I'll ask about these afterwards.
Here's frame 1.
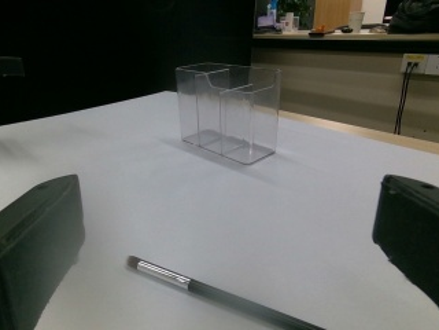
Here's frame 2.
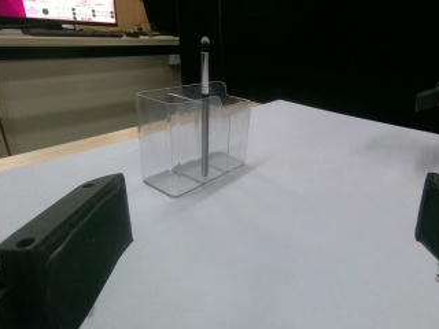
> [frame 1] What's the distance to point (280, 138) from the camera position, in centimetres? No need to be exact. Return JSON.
{"value_cm": 42}
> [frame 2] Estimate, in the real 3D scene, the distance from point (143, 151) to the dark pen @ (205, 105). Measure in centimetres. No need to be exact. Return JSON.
{"value_cm": 8}
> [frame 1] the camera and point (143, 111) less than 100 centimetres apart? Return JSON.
{"value": true}
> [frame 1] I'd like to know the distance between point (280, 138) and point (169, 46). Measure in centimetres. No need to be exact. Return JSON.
{"value_cm": 74}
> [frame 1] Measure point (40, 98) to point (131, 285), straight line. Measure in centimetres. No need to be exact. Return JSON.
{"value_cm": 75}
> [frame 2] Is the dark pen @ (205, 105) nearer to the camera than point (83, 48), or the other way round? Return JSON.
{"value": "dark pen @ (205, 105)"}
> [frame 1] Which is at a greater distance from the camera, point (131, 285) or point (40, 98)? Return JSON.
{"value": "point (40, 98)"}
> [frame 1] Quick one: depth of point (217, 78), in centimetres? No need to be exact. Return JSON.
{"value_cm": 38}
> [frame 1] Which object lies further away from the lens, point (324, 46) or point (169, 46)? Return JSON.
{"value": "point (324, 46)"}
